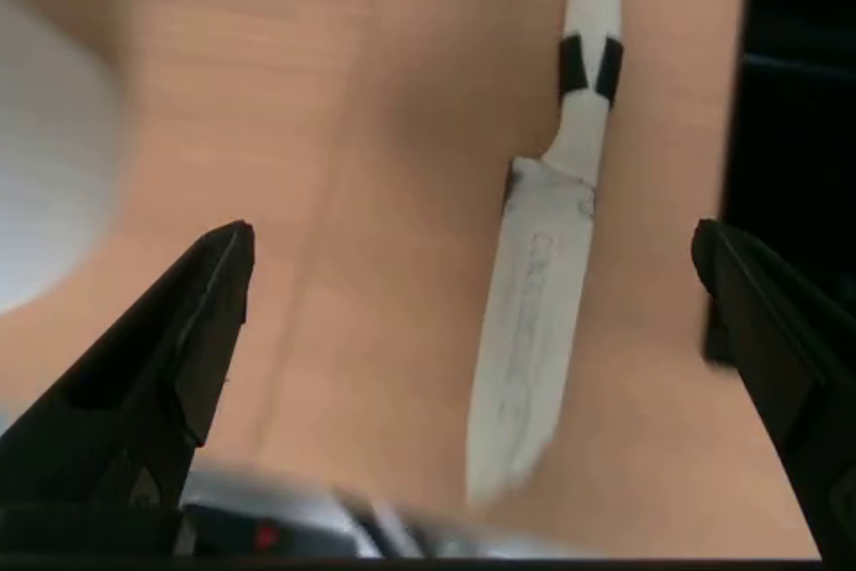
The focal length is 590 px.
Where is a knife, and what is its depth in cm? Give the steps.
Position in the image: (550, 195)
Opposite edges: (501, 224), (589, 239)
Size in the image = sqrt((589 - 501)^2 + (239 - 224)^2) = 89 px
Real size ≈ 4.6 cm
Distance from the camera = focal length * real size / size in the image = 590 * 4.6 / 89 = 30.5 cm
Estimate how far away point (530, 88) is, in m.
0.340
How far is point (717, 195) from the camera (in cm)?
31.5
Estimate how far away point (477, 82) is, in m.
0.344
